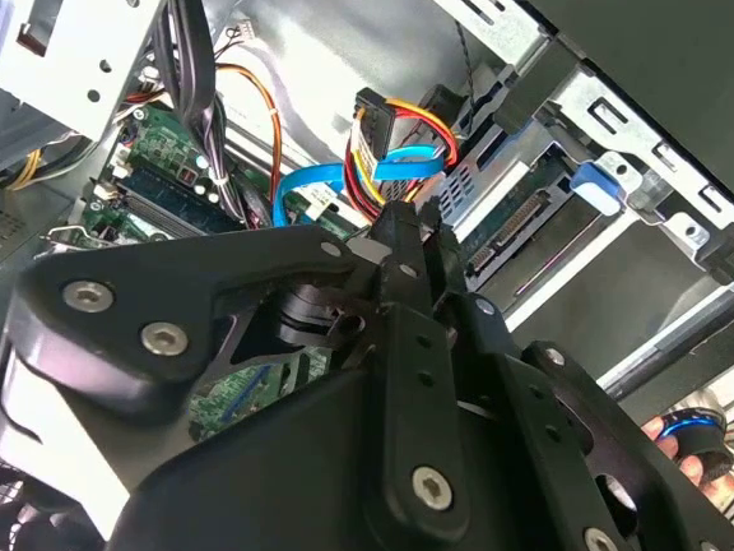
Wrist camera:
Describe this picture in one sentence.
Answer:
A black gripper reaches into an open computer case that holds a green circuit board, bundles of wires and a blue flat cable.
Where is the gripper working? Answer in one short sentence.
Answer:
It is working inside an open metal computer case.
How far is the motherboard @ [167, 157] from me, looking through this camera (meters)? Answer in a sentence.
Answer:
I'd say 0.308 m.
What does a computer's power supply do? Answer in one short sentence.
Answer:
It converts mains electricity into the lower DC voltages that the computer's parts need.
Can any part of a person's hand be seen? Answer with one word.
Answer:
Yes
